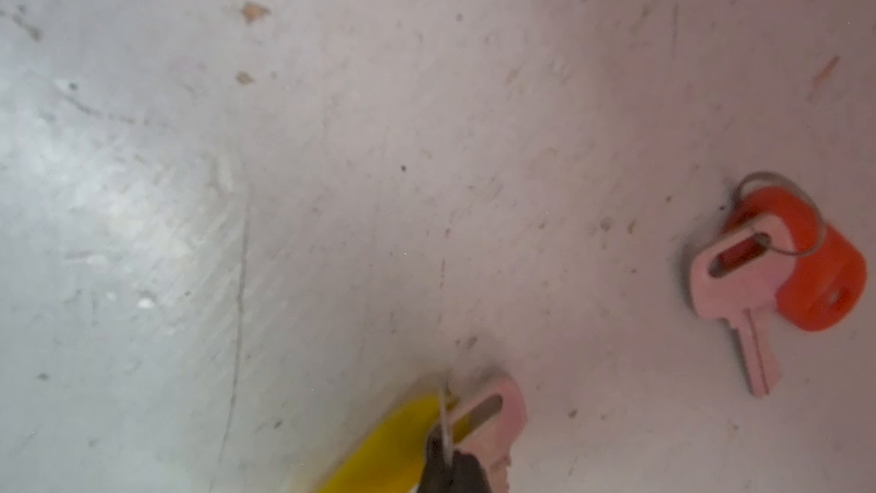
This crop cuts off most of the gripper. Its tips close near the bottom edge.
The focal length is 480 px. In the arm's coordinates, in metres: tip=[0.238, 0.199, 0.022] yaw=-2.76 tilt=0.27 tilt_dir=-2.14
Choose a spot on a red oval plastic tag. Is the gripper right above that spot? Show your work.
Red oval plastic tag: pixel (821, 279)
Spot straight below the gripper: (430, 446)
Gap right in the picture: about 0.098 m
Gap up in the picture: about 0.026 m
Picture right, in the arm's axes = (cos(yaw), sin(yaw)) = (cos(-2.76), sin(-2.76)) = (-0.928, -0.372)
Picture up, in the arm's axes = (-sin(yaw), cos(yaw)) = (0.372, -0.928)
Move = gap right * picture right + gap up * picture up = 0.098 * (-0.928, -0.372) + 0.026 * (0.372, -0.928) = (-0.081, -0.061) m
Target = tip + move = (0.238, 0.199) + (-0.081, -0.061) = (0.157, 0.138) m
Length of the move = sqrt((-0.081)^2 + (-0.061)^2) = 0.101 m
Lined up (within 0.02 m)? 0.101 >= 0.02, so no
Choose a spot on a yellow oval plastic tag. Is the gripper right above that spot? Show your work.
Yellow oval plastic tag: pixel (362, 483)
Spot straight below the gripper: (430, 446)
Gap right in the picture: about -0.015 m
Gap up in the picture: about -0.005 m
Picture right, in the arm's axes = (cos(yaw), sin(yaw)) = (cos(-2.76), sin(-2.76)) = (-0.928, -0.372)
Picture up, in the arm's axes = (-sin(yaw), cos(yaw)) = (0.372, -0.928)
Move = gap right * picture right + gap up * picture up = -0.015 * (-0.928, -0.372) + (-0.005) * (0.372, -0.928) = (0.012, 0.010) m
Target = tip + move = (0.238, 0.199) + (0.012, 0.010) = (0.250, 0.209) m
Length of the move = sqrt(0.012^2 + 0.010^2) = 0.016 m
Lined up (within 0.02 m)? 0.016 < 0.02, so yes
